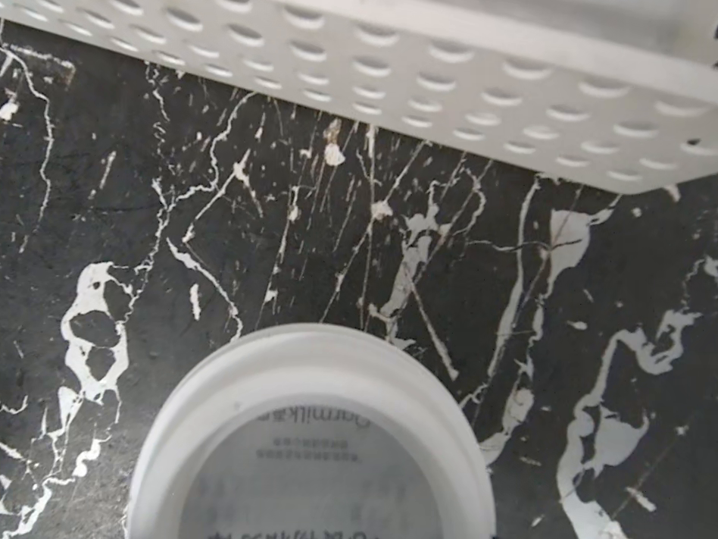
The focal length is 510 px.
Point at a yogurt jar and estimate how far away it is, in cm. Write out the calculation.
Pixel: (311, 514)
Endpoints: (128, 526), (494, 526)
Apparent span = 494 - 128 = 366 px
Real span ≈ 6.0 cm
Depth = focal length × real span / apparent span = 510 × 6.0 / 366 = 8.4 cm
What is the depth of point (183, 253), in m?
0.172
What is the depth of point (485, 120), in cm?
12.9
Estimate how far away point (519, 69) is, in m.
0.091
